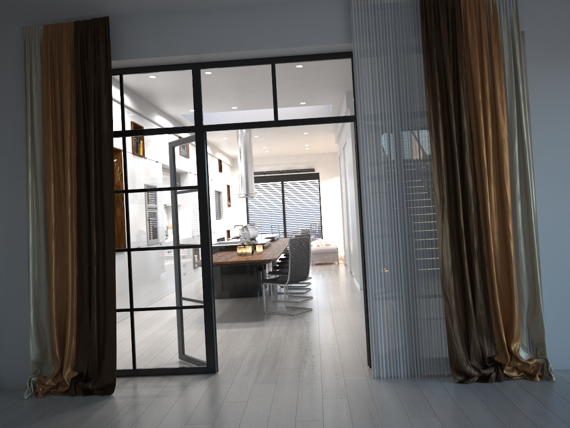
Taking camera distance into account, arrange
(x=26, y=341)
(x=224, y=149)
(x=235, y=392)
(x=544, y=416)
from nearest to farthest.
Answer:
(x=544, y=416) < (x=235, y=392) < (x=26, y=341) < (x=224, y=149)

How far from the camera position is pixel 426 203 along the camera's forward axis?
3949 millimetres

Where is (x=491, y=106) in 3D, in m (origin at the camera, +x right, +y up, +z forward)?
(1.63, 0.74, 3.89)

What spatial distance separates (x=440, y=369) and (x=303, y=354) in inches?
51.7

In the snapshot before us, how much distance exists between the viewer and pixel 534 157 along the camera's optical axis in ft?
12.9

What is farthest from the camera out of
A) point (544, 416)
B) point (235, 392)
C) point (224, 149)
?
point (224, 149)

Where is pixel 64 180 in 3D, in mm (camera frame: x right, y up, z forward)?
(-1816, 167, 4071)

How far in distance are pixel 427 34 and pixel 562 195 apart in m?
1.67

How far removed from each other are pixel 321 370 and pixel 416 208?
5.16ft

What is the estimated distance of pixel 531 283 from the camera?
12.6 ft

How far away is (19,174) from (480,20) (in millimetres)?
3991

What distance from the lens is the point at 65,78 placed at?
409cm

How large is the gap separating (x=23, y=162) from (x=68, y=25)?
121 cm

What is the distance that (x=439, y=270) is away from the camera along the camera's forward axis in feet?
12.8

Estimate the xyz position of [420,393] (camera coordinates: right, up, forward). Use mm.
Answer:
(971, -1379, 3536)

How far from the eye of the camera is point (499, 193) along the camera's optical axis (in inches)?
152

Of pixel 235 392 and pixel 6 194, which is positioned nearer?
pixel 235 392

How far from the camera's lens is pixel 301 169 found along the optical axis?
16.7 m

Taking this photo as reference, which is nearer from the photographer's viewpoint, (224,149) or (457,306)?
(457,306)

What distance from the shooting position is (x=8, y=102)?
4.20 m

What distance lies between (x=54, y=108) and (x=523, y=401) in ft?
13.7

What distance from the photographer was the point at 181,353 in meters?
4.28

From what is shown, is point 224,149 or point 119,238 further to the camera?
point 224,149
